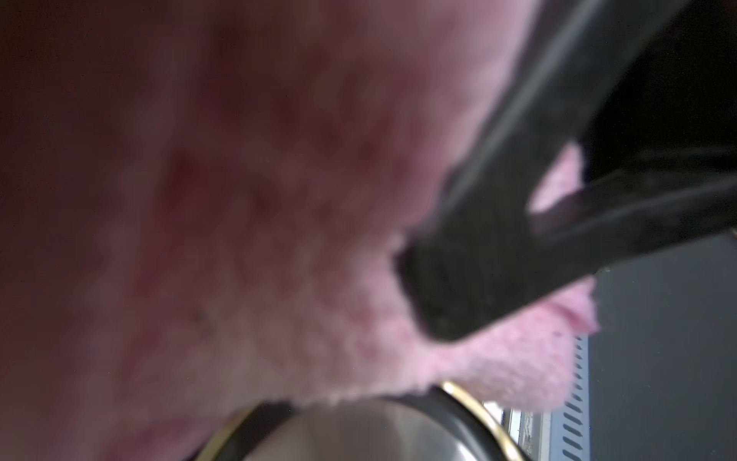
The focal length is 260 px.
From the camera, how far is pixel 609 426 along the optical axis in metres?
0.269

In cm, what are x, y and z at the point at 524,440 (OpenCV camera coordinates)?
(16.5, 18.3, 25.2)

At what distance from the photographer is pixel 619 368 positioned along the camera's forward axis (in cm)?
29.8

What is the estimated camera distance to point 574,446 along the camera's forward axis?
257mm

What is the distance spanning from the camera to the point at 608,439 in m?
0.264

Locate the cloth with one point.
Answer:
[239, 199]

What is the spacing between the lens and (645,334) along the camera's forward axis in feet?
1.063

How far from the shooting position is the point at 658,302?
1.140 ft

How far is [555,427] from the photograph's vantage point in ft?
0.854

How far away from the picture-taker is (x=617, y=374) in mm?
295

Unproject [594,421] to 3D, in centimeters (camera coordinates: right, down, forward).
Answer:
(24.9, 17.6, 26.9)
